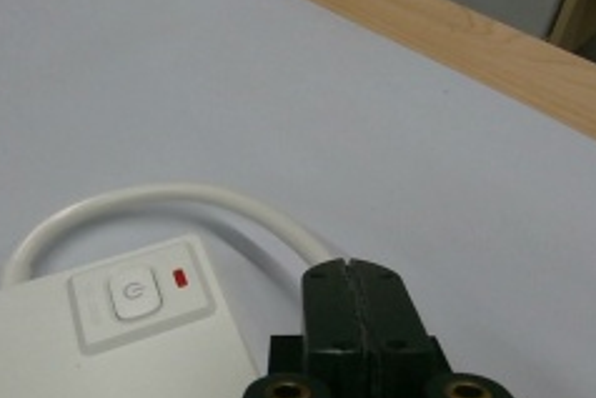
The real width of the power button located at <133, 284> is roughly 1.2cm.
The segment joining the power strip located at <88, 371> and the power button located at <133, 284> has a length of 2.8cm.
